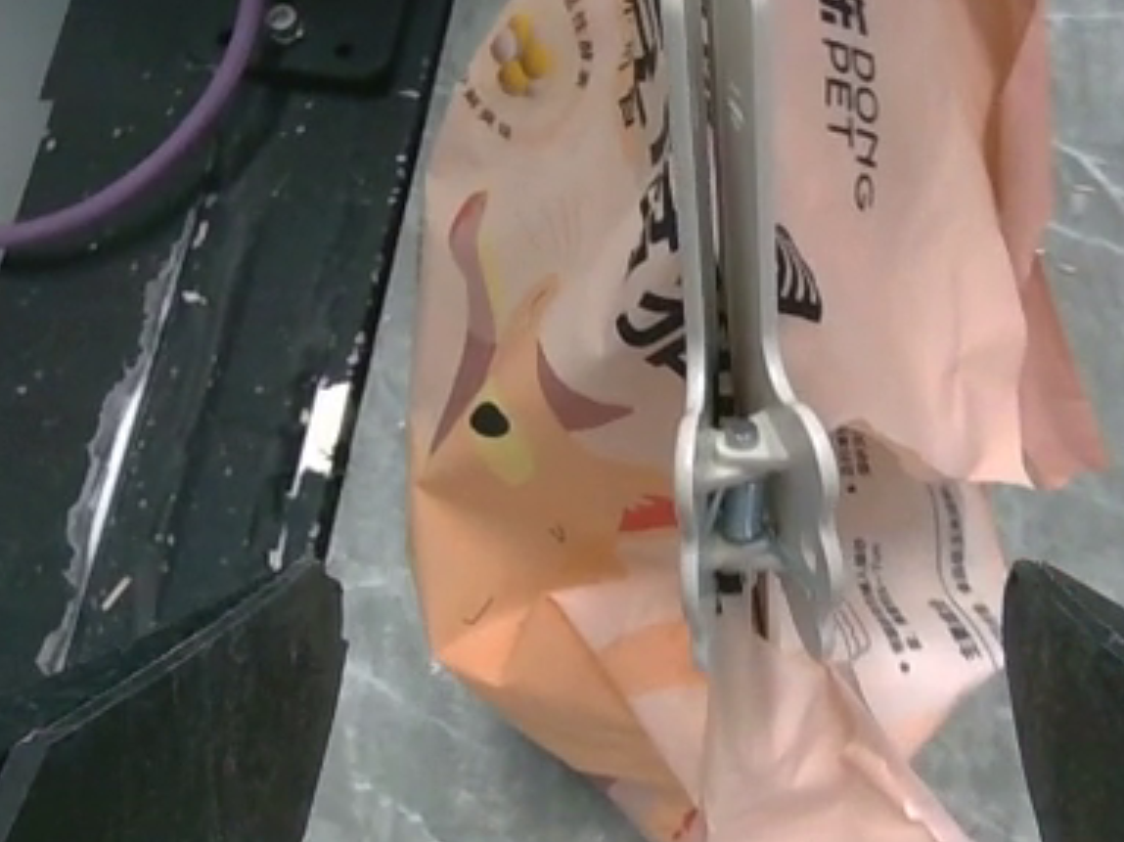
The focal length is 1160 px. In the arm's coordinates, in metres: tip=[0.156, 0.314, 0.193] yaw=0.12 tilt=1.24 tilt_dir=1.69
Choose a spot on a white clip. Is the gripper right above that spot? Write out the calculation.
White clip: pixel (755, 459)
Spot straight below the gripper: (676, 704)
Offset right in the image ≈ 0.012 m
Offset up in the image ≈ 0.021 m
Image right, in the arm's axes = (cos(yaw), sin(yaw)) = (cos(0.12), sin(0.12)) = (0.993, 0.120)
Image up, in the arm's axes = (-sin(yaw), cos(yaw)) = (-0.120, 0.993)
Move = offset right × image right + offset up × image up = 0.012 × (0.993, 0.120) + 0.021 × (-0.120, 0.993) = (0.009, 0.022) m
Goal = tip + move = (0.156, 0.314) + (0.009, 0.022) = (0.165, 0.336) m
Distance to move = √(0.009² + 0.022²) = 0.024 m
Lined up (within 0.02 m)? 0.024 ≥ 0.02, so no
